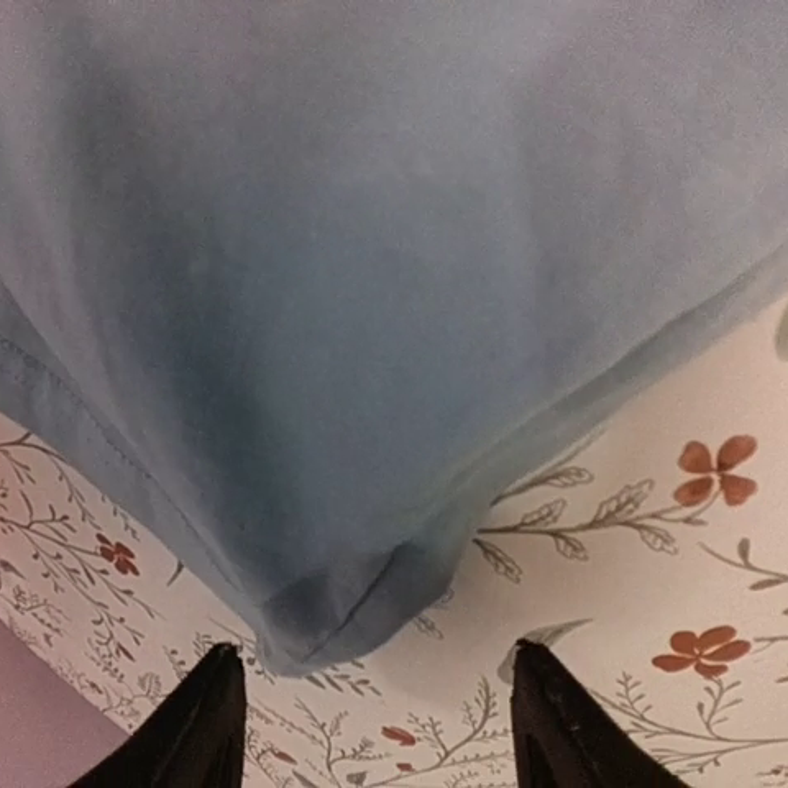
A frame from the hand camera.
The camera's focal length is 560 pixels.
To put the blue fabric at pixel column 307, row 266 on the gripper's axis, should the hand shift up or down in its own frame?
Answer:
up
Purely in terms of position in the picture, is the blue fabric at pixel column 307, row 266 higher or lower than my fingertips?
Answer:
higher
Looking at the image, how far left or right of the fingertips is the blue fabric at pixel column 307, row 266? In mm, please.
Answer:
11 to the left
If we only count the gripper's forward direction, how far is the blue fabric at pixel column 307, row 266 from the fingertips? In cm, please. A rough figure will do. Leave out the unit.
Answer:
2
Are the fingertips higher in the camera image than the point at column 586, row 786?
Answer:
yes
